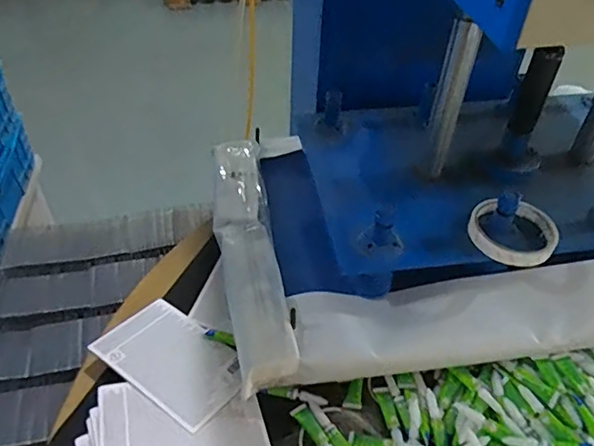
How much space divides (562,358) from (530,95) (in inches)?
11.62

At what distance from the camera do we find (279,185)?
2.397 ft

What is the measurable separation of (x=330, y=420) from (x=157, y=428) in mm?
184

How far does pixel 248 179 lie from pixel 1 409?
18.23 inches

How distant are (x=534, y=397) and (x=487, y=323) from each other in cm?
9.1

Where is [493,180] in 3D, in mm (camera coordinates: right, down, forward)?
(236, -51, 653)

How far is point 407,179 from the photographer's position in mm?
649

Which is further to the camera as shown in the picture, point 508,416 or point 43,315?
point 43,315

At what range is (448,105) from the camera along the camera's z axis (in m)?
0.595

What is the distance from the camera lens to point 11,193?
3.363 feet

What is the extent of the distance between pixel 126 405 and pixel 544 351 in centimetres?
45.6

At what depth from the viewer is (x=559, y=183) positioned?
2.157 feet

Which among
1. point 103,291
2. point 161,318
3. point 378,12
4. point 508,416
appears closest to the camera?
point 508,416

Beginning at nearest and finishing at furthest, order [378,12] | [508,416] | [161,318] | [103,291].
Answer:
[508,416]
[161,318]
[378,12]
[103,291]

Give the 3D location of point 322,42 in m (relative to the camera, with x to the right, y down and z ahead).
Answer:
(0.039, -0.279, 0.830)

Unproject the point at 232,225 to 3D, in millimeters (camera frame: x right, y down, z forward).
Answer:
(-84, 3, 692)

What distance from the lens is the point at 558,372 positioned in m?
0.596

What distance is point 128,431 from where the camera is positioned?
21.24 inches

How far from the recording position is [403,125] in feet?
2.331

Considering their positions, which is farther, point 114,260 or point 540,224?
point 114,260

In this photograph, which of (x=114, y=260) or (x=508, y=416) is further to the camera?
(x=114, y=260)

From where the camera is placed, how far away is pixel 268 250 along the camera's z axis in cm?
63.6

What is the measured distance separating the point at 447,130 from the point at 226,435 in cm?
41.1
